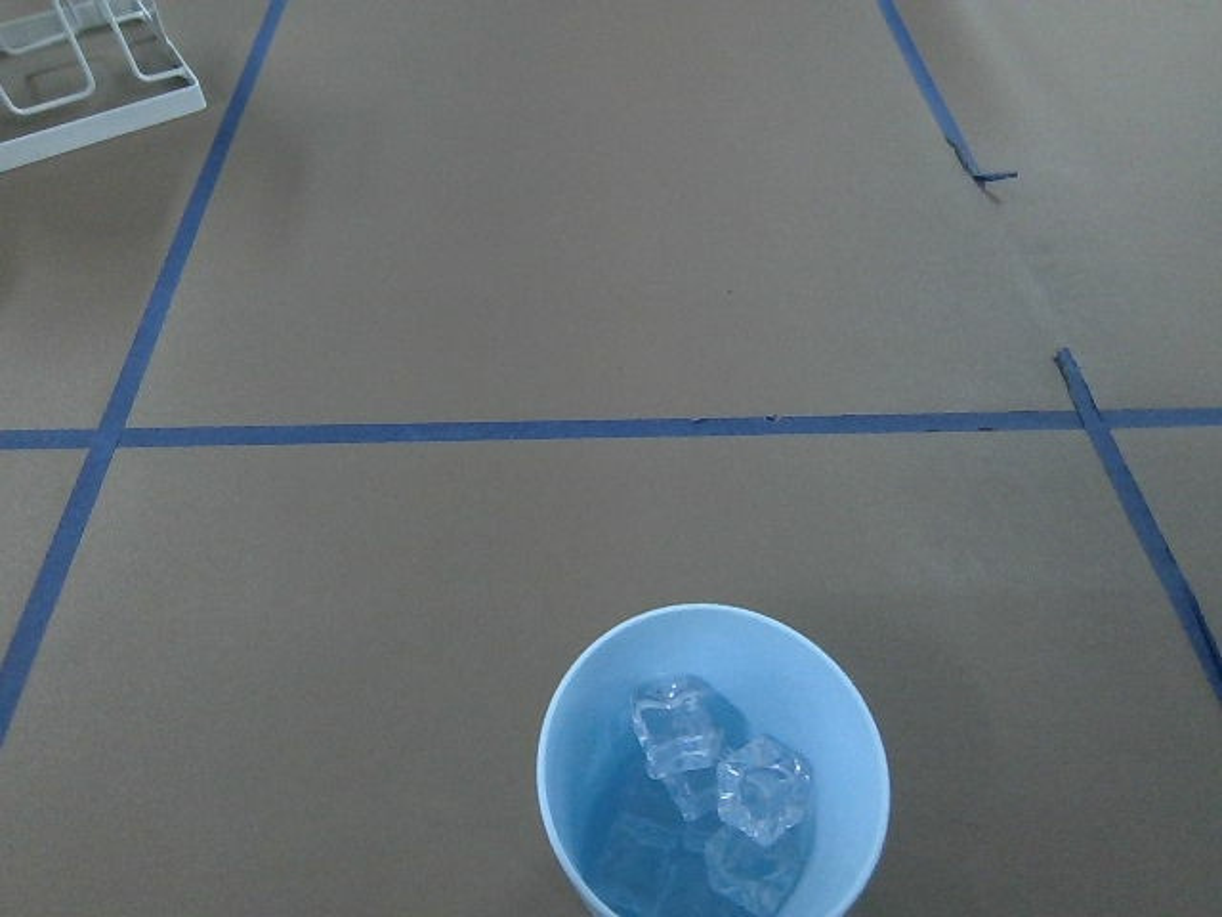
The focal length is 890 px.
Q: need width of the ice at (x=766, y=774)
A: about 2.5 centimeters
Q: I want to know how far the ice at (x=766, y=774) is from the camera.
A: about 23.2 centimeters
